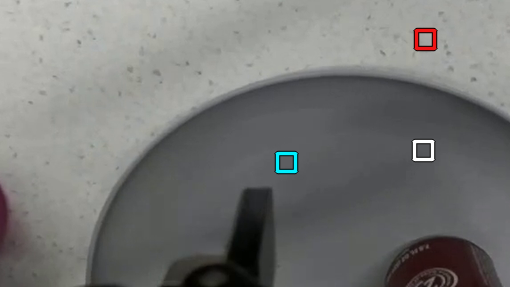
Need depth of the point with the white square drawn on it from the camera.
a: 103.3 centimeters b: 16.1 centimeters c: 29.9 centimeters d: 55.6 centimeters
c
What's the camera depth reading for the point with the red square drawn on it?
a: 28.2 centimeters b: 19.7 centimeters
a
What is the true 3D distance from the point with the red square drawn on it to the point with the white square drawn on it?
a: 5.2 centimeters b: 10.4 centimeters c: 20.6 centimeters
a
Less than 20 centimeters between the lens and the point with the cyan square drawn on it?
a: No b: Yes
a
